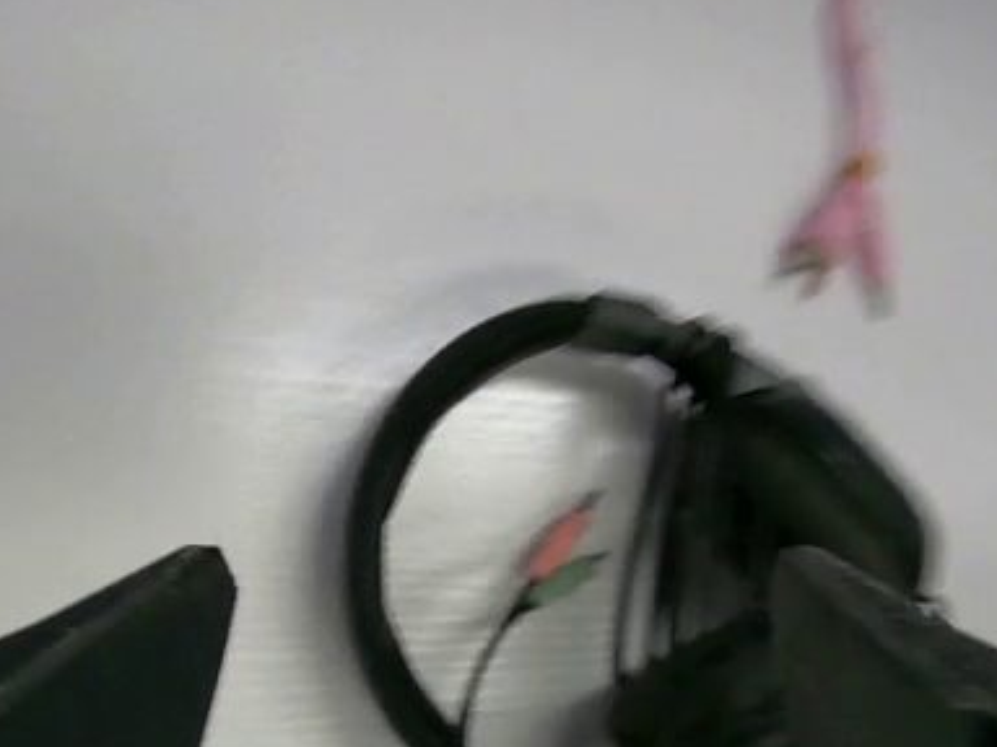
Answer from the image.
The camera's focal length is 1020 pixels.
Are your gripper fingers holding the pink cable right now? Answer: No, they aren't.
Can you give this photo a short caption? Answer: Black headphones and a pink cable on a pale surface
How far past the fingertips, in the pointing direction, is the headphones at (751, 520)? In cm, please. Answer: The headphones at (751, 520) lies ahead of the gripper tips, along the gripper axis, by 10 centimeters.
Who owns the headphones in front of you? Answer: I can't tell who owns them from this photo.
